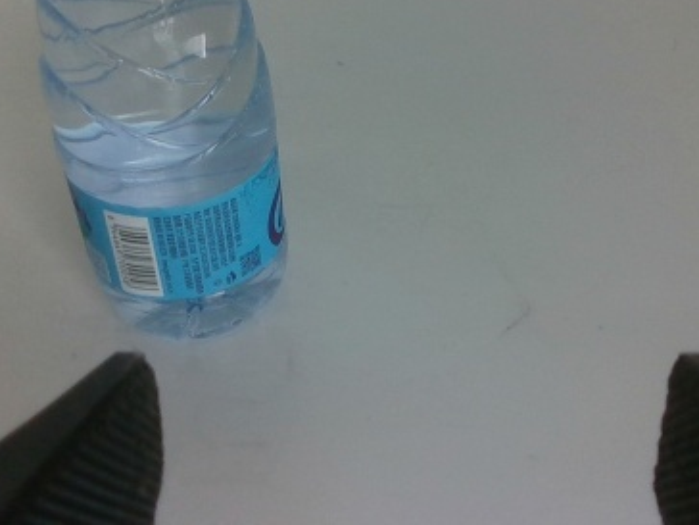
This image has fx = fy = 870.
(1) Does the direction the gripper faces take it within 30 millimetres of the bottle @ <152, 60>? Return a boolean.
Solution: False
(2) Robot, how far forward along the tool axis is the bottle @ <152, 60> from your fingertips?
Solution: Still 12.0 centimetres.
